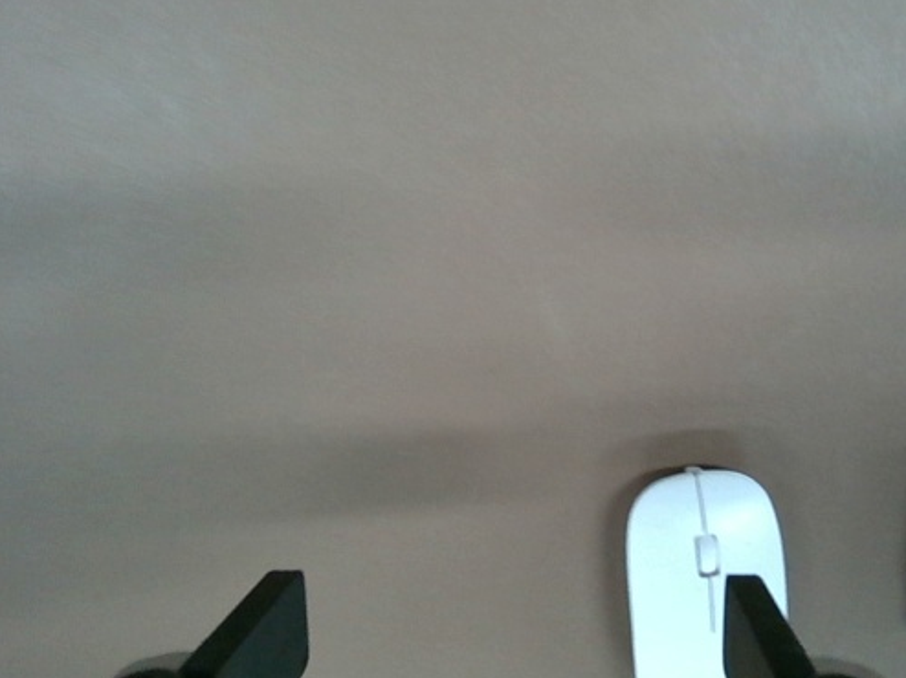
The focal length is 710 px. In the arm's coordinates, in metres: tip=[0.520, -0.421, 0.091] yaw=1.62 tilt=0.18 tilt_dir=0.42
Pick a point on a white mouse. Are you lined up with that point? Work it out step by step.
White mouse: at (703, 524)
Spot straight below the gripper: (513, 452)
Gap right in the image ≈ 0.066 m
Gap up in the image ≈ -0.024 m
Image right, in the arm's axes = (cos(yaw), sin(yaw)) = (cos(1.62), sin(1.62)) = (-0.049, 0.999)
Image up, in the arm's axes = (-sin(yaw), cos(yaw)) = (-0.999, -0.049)
Move = gap right * image right + gap up * image up = 0.066 * (-0.049, 0.999) + (-0.024) * (-0.999, -0.049) = (0.021, 0.067) m
Target = tip + move = (0.520, -0.421) + (0.021, 0.067) = (0.541, -0.354) m
Distance to move = sqrt(0.021^2 + 0.067^2) = 0.070 m
Lined up (within 0.02 m)? 0.070 >= 0.02, so no
